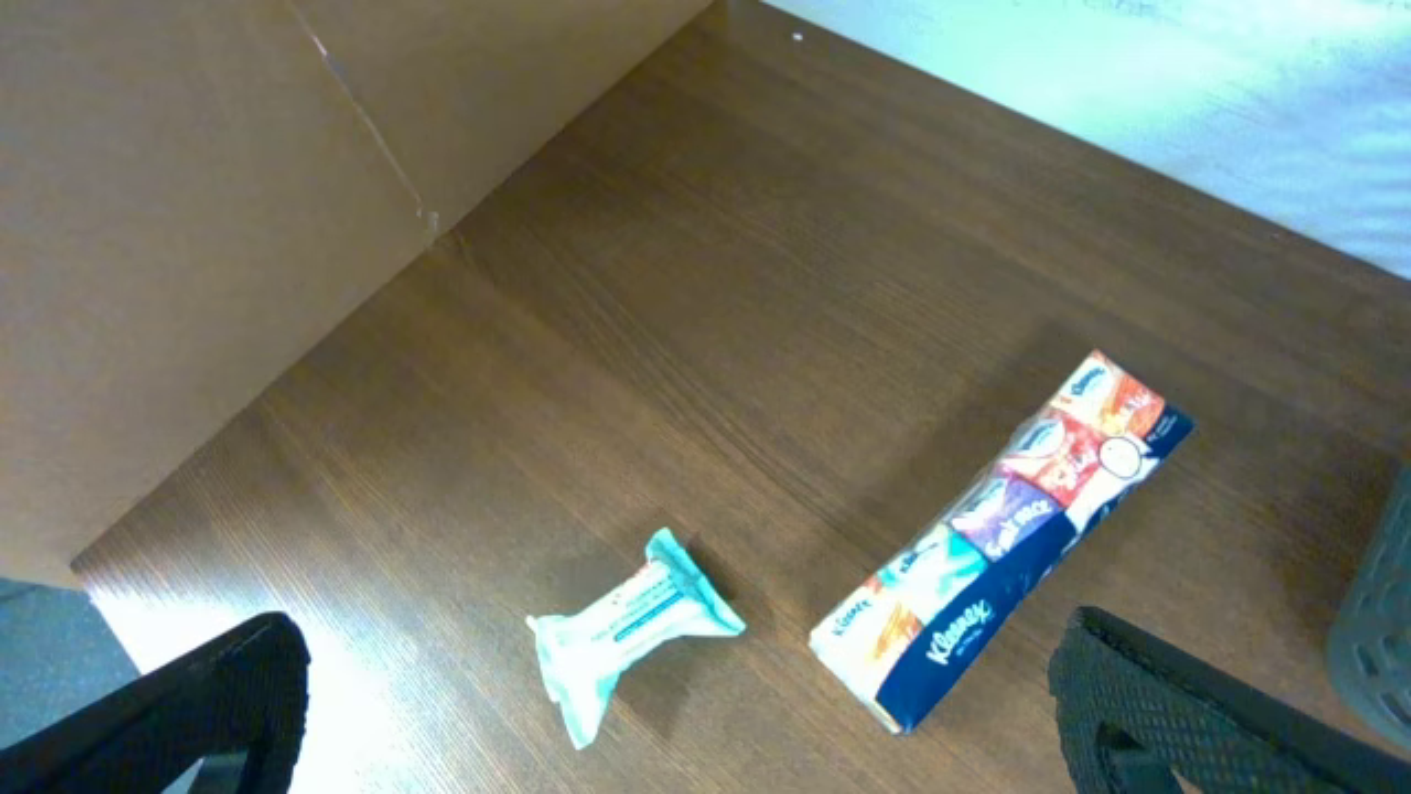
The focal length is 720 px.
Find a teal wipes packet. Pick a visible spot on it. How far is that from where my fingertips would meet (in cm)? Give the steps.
Where the fingertips would meet: at (699, 652), depth ≈ 9.5 cm
Teal wipes packet: at (636, 629), depth ≈ 43.1 cm
Forward = object depth - fingertip depth = 43.1 - 9.5 = 33.6 cm
Right of the fingertips ≈ -4.2 cm
Down from the fingertips ≈ 10.5 cm
Total distance = √(forward² + right² + down²) = √(33.6² + (-4.2)² + 10.5²) = 35.5 cm
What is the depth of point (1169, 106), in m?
0.553
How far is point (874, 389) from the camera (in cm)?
53.7
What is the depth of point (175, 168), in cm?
45.9
